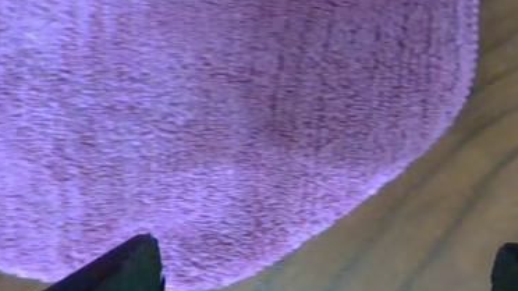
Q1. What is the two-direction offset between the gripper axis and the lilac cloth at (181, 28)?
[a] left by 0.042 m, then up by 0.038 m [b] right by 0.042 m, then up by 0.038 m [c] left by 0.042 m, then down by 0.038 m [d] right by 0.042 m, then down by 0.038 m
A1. [a] left by 0.042 m, then up by 0.038 m

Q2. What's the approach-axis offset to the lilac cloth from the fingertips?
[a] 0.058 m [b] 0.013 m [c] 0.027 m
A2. [a] 0.058 m

